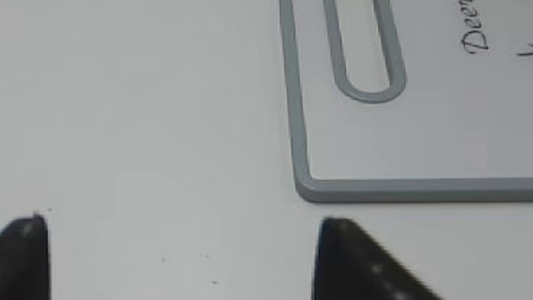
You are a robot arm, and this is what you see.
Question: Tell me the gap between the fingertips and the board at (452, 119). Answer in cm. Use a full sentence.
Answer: Measured at the fingertips, my distance to the board at (452, 119) is 31.6 cm.

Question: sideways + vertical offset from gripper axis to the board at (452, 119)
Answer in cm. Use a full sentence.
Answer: To center the board at (452, 119) on the tool axis, the gripper moves 15.4 cm to the right and 8.6 cm down.

